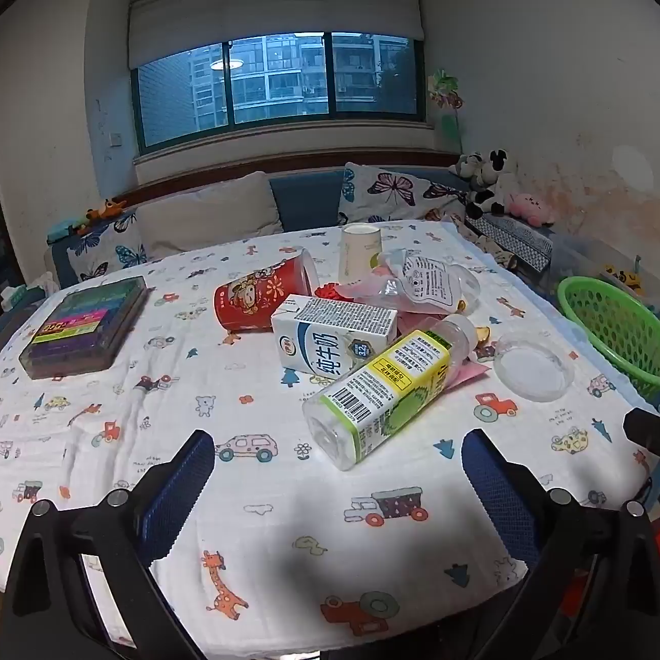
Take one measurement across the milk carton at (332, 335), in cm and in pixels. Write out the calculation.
Physical size ≈ 7.4 cm
Edges: (325, 378), (338, 300)
Apparent size = √((338 − 325)² + (378 − 300)²) = 79 px
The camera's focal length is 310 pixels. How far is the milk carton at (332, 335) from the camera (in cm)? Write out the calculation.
Depth = focal length × physical size ÷ apparent size = 310 × 7.4 ÷ 79 = 29.0 cm
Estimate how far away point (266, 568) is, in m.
0.162
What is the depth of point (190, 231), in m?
1.096
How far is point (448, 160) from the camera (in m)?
1.537
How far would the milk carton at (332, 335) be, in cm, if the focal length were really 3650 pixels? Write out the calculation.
Depth = focal length × physical size ÷ apparent size = 3650 × 7.4 ÷ 79 = 341.9 cm
